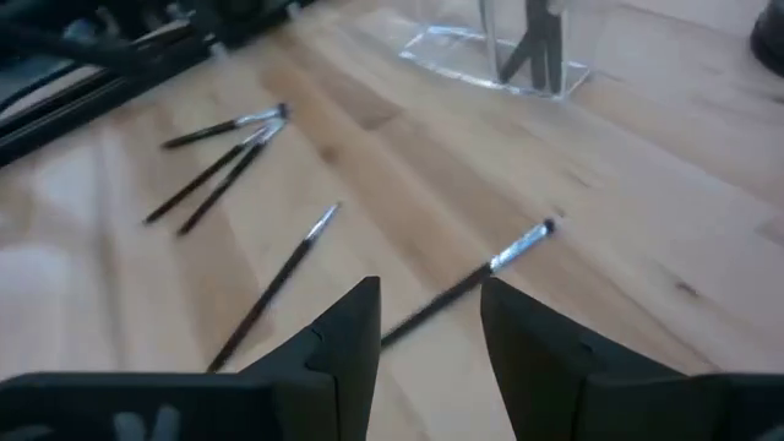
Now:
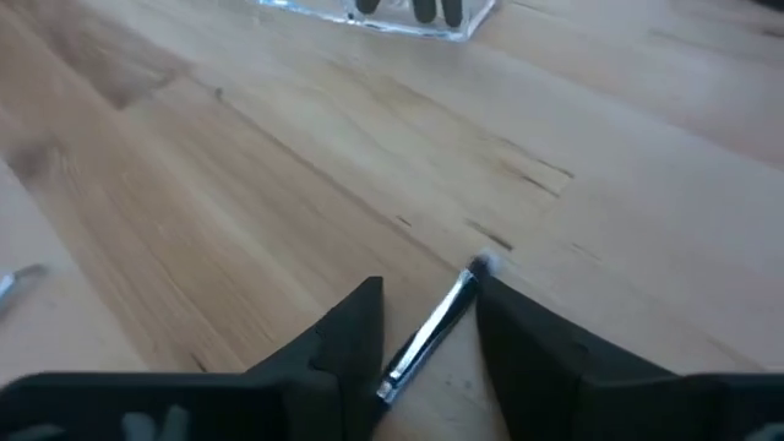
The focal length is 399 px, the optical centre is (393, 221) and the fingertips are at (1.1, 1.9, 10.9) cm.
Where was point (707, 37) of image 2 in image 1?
[734, 103]
